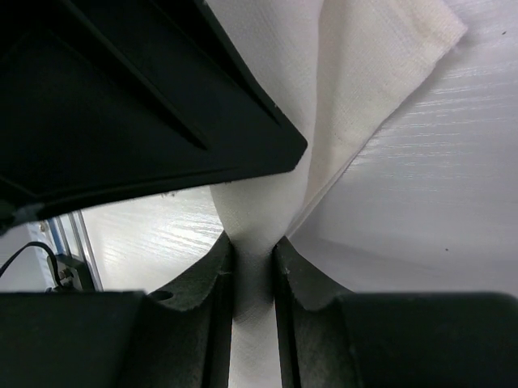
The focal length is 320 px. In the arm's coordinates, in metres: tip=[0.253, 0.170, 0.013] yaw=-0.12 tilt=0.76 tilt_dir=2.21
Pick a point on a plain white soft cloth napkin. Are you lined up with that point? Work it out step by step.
Plain white soft cloth napkin: pixel (338, 62)
Where the gripper would land if lowered straight down: (265, 230)
Gap right in the image ≈ 0.032 m
Gap up in the image ≈ 0.076 m
Image right, in the arm's axes = (cos(yaw), sin(yaw)) = (cos(-0.12), sin(-0.12)) = (0.993, -0.120)
Image up, in the arm's axes = (-sin(yaw), cos(yaw)) = (0.120, 0.993)
Move = gap right × image right + gap up × image up = 0.032 × (0.993, -0.120) + 0.076 × (0.120, 0.993) = (0.041, 0.072) m
New position = tip + move = (0.253, 0.170) + (0.041, 0.072) = (0.294, 0.242) m
Distance to move = √(0.041² + 0.072²) = 0.083 m
Lined up (within 0.02 m)? 0.083 ≥ 0.02, so no
